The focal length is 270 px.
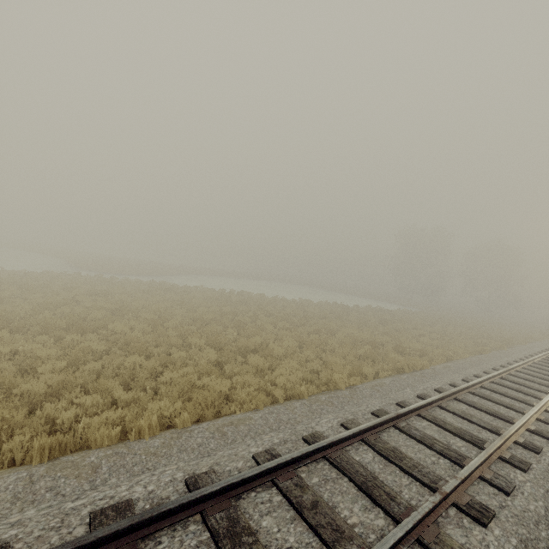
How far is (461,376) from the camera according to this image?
10.1 m

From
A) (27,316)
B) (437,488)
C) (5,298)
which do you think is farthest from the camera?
(5,298)

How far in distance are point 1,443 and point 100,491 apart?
9.08 ft

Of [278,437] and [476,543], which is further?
[278,437]

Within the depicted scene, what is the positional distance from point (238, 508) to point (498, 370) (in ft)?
41.2

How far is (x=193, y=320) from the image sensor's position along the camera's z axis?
584 inches

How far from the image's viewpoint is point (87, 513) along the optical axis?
3133mm

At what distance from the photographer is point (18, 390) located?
5703 millimetres

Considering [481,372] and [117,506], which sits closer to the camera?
[117,506]

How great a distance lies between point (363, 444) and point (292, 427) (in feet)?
4.48

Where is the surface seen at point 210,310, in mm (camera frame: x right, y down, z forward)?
(-3911, 2231, 16797)

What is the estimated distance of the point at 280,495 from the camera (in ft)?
12.3

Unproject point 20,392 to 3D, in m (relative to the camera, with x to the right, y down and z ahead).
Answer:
(-5.31, 2.46, 5.73)

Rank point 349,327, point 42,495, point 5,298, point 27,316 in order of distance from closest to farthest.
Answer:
point 42,495 → point 27,316 → point 5,298 → point 349,327

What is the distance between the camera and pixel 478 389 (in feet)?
29.4

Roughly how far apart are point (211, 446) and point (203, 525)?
156 cm

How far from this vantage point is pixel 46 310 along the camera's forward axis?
1165cm

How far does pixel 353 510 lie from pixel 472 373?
9.53 m

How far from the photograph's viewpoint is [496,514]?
3967 millimetres

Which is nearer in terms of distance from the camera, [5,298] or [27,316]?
[27,316]

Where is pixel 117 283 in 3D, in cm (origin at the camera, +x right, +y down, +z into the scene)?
(-1279, 73, 2230)

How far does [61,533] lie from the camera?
288cm
